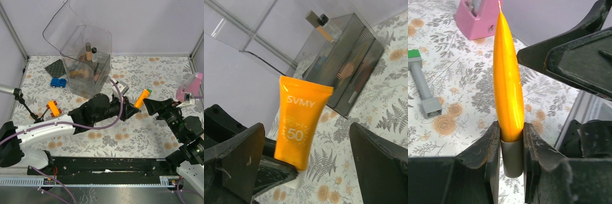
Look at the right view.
Do you know how wide the orange tube located at (507, 85) is?
Answer: About 1.9cm, judging by the image.
depth check: the orange tube located at (507, 85) vs the green cap located at (411, 54), which is farther
Answer: The green cap, by depth.
How long is the orange tube located at (507, 85)?
Answer: Around 10.9cm long.
